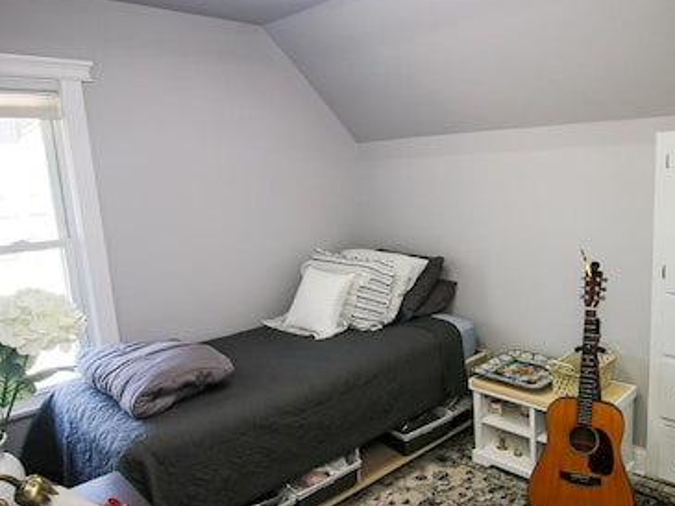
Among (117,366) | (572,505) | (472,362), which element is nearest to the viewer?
(572,505)

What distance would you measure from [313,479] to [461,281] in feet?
4.82

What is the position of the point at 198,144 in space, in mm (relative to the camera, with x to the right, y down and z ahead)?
(-723, -575, 3158)

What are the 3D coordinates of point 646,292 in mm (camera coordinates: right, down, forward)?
(1431, 183, 2409)

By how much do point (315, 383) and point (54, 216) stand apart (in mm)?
1510

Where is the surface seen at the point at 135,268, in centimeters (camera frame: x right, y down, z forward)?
(-99, 9, 297)

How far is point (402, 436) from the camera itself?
2.75 m

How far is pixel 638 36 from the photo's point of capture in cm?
205

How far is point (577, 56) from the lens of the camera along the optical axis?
2.29 metres

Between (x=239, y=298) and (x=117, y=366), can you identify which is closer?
(x=117, y=366)

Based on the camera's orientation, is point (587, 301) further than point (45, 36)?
No

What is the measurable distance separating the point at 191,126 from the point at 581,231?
2.10 meters

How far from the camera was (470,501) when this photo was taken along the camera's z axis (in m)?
2.42

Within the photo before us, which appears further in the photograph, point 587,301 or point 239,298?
point 239,298

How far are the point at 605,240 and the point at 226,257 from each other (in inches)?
80.5

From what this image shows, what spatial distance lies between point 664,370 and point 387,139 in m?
2.16

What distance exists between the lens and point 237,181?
3309mm

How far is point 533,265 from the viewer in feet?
9.49

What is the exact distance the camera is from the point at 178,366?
7.43ft

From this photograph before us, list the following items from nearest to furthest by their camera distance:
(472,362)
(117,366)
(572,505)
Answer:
(572,505) → (117,366) → (472,362)

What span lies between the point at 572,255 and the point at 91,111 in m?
2.42

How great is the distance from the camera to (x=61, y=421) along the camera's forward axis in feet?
8.11

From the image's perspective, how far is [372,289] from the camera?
3136 millimetres
